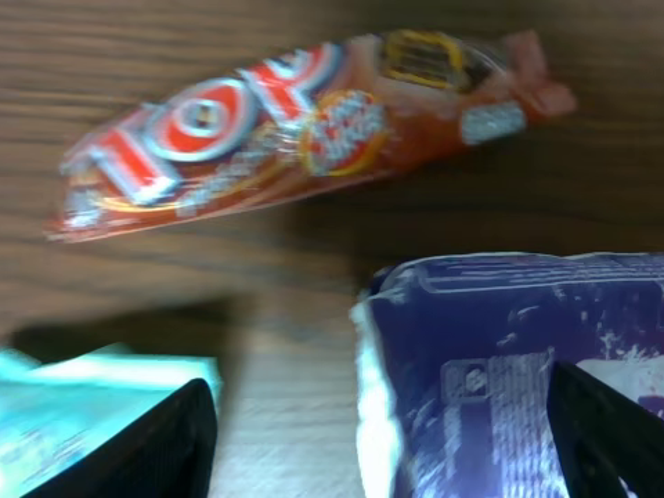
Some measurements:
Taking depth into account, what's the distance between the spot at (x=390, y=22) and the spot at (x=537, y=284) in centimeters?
11.6
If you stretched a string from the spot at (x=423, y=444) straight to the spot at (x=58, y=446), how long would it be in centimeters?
10.8
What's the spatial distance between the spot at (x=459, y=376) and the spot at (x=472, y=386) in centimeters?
0.4
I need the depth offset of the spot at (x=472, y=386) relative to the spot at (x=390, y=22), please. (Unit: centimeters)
-6.4
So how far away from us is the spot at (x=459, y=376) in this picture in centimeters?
10.8
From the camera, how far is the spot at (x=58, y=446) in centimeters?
13.9
